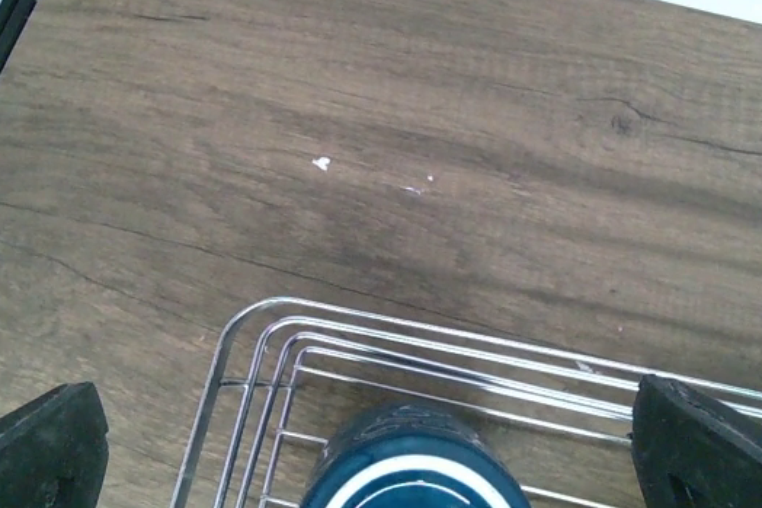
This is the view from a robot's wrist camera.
Input: Left or right: where is the dark blue mug relative to the jaws? Return JSON.
Output: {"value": "right"}
Input: What lateral offset do the fingertips have to make up to be aligned with the dish rack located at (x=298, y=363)? Use cm. Return JSON. Positive means right.
Output: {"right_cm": -3.6}
Input: Looking through the gripper camera, what's the vertical distance between the gripper's aim line and the dark blue mug? Use cm. Return JSON. Count up as positive.
Output: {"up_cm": -8.2}
Input: How far forward until the jaws are level with the dish rack? Use cm. Return JSON.
Output: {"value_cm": 16.6}
Input: How much does the wrist need to advance for the fingertips to be even with the dark blue mug? Use cm. Return JSON.
Output: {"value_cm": 5.5}
